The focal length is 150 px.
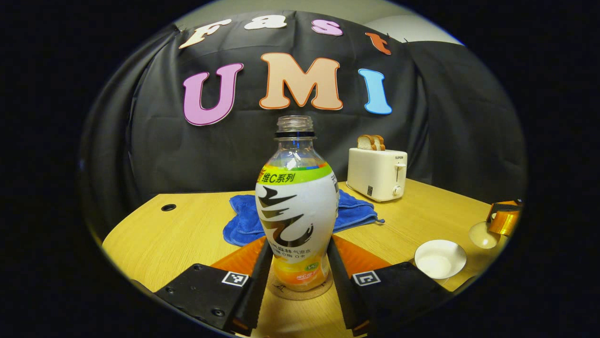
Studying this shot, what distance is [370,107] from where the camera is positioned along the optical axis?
601 mm

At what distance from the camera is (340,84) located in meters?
0.576

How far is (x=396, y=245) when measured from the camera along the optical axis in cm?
19.9

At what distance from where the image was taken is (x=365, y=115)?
0.613 meters

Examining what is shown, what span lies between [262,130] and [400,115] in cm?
69.4

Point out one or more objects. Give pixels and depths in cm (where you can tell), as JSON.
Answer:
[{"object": "white ceramic teacup", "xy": [439, 258]}, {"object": "white toaster", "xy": [376, 174], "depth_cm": 39.8}, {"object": "round cork coaster", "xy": [301, 291]}, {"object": "folded blue towel", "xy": [358, 213], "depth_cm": 29.4}, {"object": "uncapped clear plastic water bottle", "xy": [297, 206]}]

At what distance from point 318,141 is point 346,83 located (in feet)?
1.151

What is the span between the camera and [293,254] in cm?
9.8

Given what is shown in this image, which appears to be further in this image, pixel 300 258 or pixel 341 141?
pixel 341 141

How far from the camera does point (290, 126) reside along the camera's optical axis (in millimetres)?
93

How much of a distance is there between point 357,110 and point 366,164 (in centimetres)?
33.1

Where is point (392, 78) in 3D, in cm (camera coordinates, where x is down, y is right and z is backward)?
(-56.0, 49.8, -56.9)

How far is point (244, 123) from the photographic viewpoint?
0.558m

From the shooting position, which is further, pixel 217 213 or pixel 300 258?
pixel 217 213

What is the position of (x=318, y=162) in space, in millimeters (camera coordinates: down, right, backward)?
(-5, 11, -94)

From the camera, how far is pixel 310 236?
91mm

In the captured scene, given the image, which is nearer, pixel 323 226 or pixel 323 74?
pixel 323 226

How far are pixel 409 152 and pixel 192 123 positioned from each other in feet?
3.493
